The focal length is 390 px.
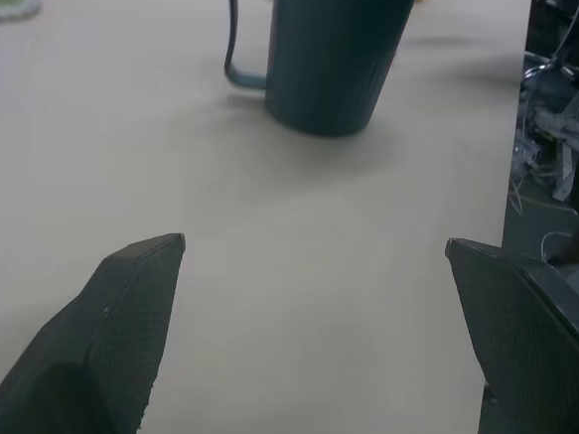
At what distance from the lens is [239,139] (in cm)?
23.1

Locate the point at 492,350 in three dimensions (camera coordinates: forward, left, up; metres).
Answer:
(0.078, -0.041, -0.027)

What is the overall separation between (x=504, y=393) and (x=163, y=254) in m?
0.074

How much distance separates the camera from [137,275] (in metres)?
0.071

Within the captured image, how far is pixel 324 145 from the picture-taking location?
0.238 metres

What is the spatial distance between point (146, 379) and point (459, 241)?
7.6 centimetres

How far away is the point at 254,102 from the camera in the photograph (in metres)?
0.263

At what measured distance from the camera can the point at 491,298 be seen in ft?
0.261

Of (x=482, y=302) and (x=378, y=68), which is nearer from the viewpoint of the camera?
(x=482, y=302)

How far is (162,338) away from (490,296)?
69 millimetres

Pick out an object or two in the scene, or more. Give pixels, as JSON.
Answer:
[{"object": "mug", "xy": [332, 56]}]

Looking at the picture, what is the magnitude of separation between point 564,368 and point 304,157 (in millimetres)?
181

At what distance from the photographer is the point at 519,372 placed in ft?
0.225

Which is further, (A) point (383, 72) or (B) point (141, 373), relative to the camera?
(A) point (383, 72)

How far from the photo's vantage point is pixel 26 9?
31.0 cm

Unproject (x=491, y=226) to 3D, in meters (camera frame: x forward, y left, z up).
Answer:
(0.209, -0.108, -0.005)

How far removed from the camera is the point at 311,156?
0.752 feet

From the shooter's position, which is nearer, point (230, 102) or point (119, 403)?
point (119, 403)
